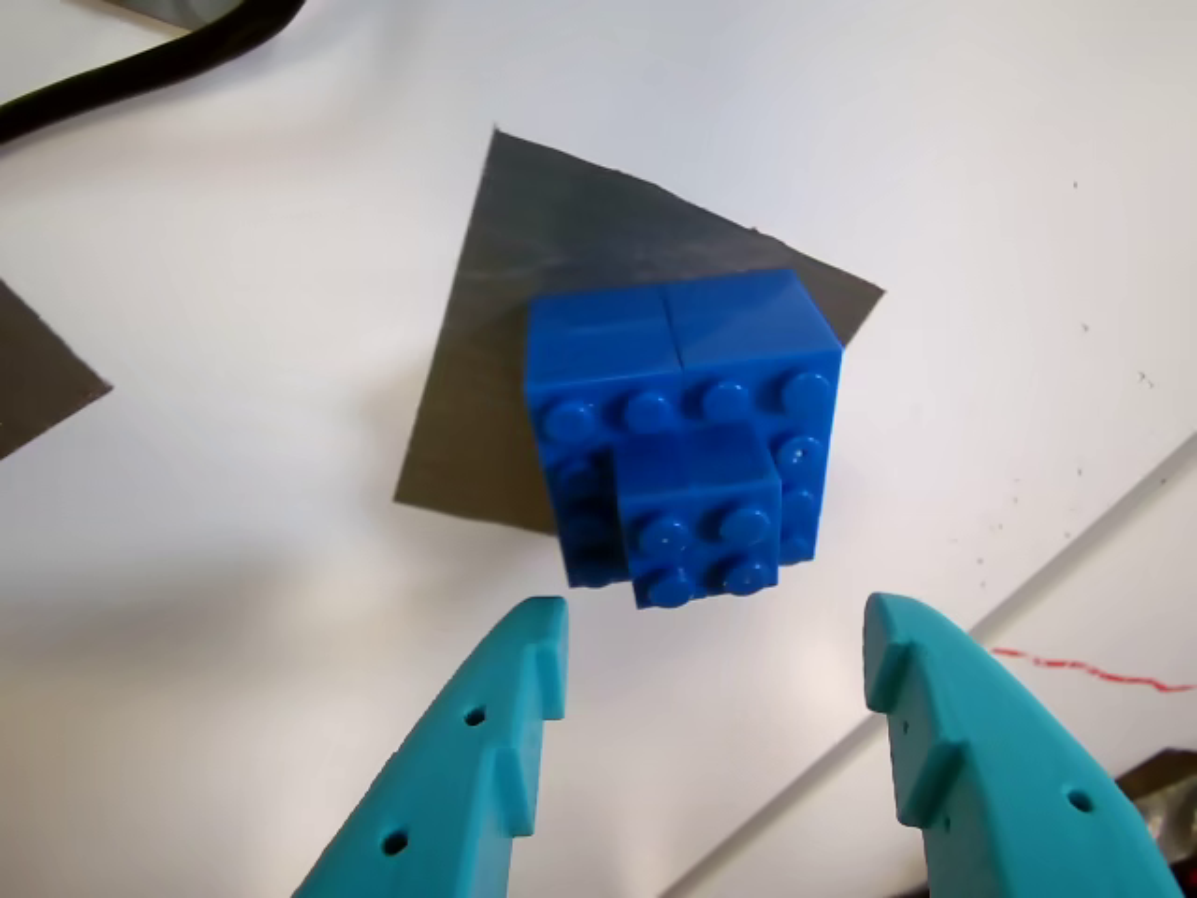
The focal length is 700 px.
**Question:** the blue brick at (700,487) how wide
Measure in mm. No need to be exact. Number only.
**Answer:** 14

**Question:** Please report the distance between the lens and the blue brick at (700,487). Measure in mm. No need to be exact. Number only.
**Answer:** 60

